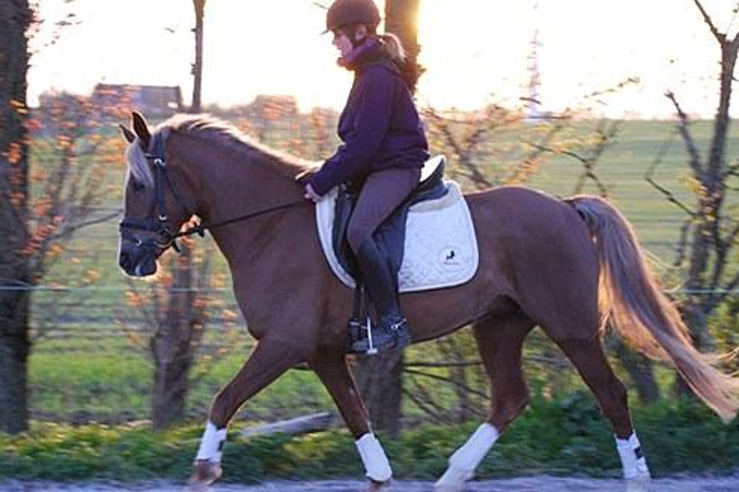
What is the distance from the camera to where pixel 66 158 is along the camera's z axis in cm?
980

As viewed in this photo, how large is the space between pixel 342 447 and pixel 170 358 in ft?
9.75

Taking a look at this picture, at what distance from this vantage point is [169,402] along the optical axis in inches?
422

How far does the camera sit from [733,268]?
10.6 m

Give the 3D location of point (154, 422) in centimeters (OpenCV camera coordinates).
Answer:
(-184, 151, 1066)

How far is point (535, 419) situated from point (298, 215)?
8.65 ft

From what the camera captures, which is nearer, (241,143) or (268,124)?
(241,143)

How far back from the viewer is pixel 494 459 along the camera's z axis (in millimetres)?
8005

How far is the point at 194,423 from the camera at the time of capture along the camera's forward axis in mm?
10533

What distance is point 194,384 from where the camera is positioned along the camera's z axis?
36.0ft

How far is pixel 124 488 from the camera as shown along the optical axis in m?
7.38

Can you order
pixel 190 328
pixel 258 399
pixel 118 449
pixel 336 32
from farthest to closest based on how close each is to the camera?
pixel 258 399, pixel 190 328, pixel 118 449, pixel 336 32

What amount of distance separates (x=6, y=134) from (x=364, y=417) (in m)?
4.21

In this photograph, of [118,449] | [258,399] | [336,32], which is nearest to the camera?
[336,32]

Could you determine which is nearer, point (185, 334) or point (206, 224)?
point (206, 224)

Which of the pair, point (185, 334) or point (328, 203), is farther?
point (185, 334)

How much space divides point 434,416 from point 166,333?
7.81 ft

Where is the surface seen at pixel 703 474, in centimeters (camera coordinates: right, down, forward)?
(215, 147, 802)

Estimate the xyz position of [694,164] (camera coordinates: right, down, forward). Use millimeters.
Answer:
(2779, -694, 10720)

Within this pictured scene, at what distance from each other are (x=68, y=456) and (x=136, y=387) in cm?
584

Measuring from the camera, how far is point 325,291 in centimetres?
687

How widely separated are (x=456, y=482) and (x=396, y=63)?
2.36 meters

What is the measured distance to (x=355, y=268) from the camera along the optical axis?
6838 millimetres
